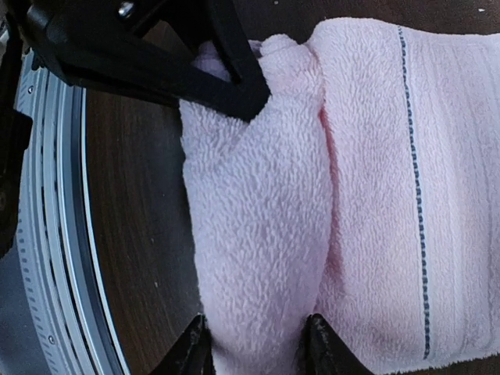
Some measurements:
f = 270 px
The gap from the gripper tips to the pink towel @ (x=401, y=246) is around 7cm.
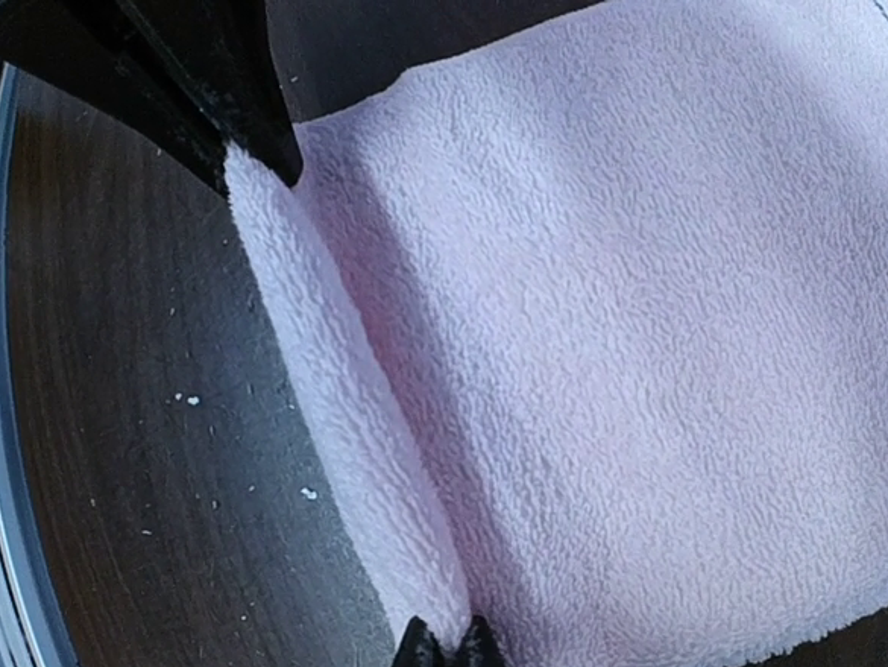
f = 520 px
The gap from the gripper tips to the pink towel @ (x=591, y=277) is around 8cm.
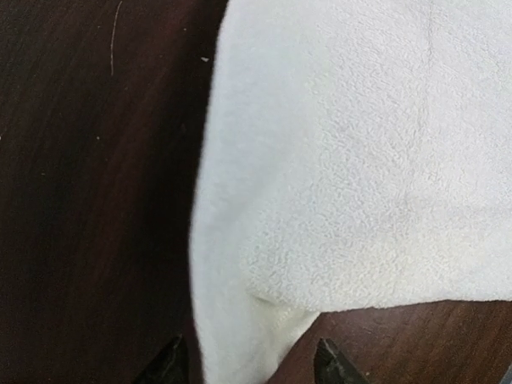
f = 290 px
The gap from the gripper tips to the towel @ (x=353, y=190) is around 9cm.
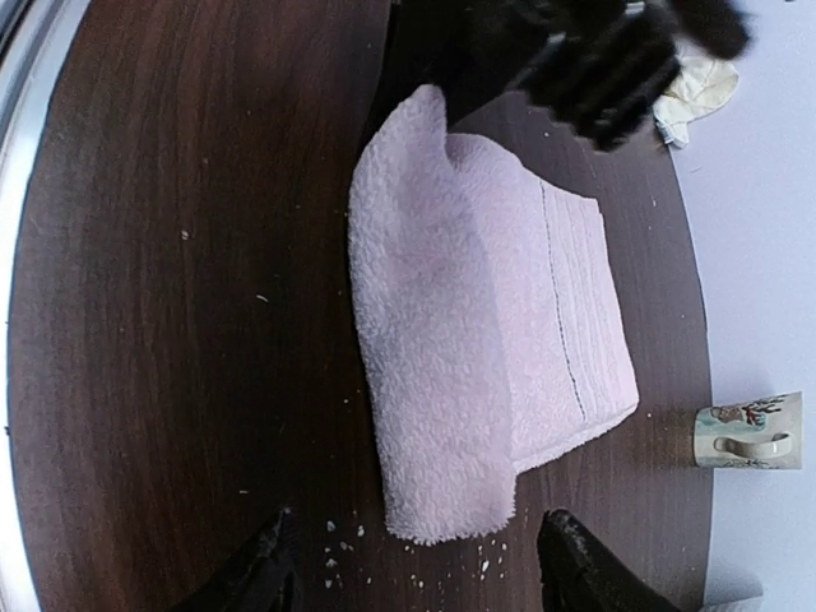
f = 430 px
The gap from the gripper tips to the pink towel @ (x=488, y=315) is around 7cm.
